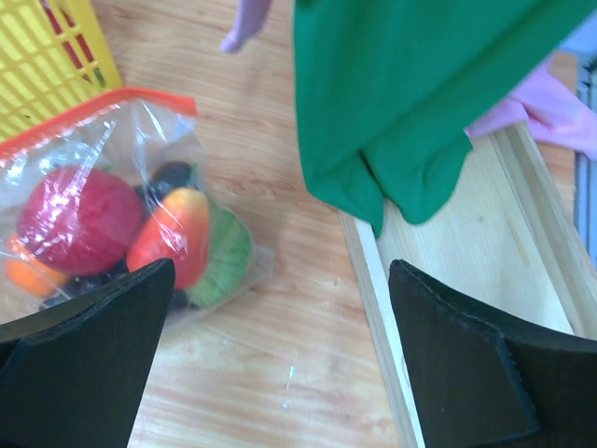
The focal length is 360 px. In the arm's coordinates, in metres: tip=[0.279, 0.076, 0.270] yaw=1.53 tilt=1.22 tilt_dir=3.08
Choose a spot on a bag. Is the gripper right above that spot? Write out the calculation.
Bag: at (104, 191)
Spot straight below the gripper: (274, 321)
Gap right in the image: about -0.121 m
Gap up in the image: about 0.072 m
Image right, in the arm's axes = (cos(yaw), sin(yaw)) = (cos(1.53), sin(1.53)) = (0.041, 0.999)
Image up, in the arm's axes = (-sin(yaw), cos(yaw)) = (-0.999, 0.041)
Move = gap right * image right + gap up * image up = -0.121 * (0.041, 0.999) + 0.072 * (-0.999, 0.041) = (-0.077, -0.118) m
Target = tip + move = (0.279, 0.076) + (-0.077, -0.118) = (0.202, -0.042) m
Length of the move = sqrt((-0.077)^2 + (-0.118)^2) = 0.141 m
Lined up (within 0.02 m)? 0.141 >= 0.02, so no
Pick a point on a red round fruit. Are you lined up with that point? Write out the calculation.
Red round fruit: at (79, 221)
Spot straight below the gripper: (274, 321)
Gap right in the image: about -0.134 m
Gap up in the image: about 0.050 m
Image right, in the arm's axes = (cos(yaw), sin(yaw)) = (cos(1.53), sin(1.53)) = (0.041, 0.999)
Image up, in the arm's axes = (-sin(yaw), cos(yaw)) = (-0.999, 0.041)
Move = gap right * image right + gap up * image up = -0.134 * (0.041, 0.999) + 0.050 * (-0.999, 0.041) = (-0.055, -0.132) m
Target = tip + move = (0.279, 0.076) + (-0.055, -0.132) = (0.224, -0.056) m
Length of the move = sqrt((-0.055)^2 + (-0.132)^2) = 0.143 m
Lined up (within 0.02 m)? 0.143 >= 0.02, so no
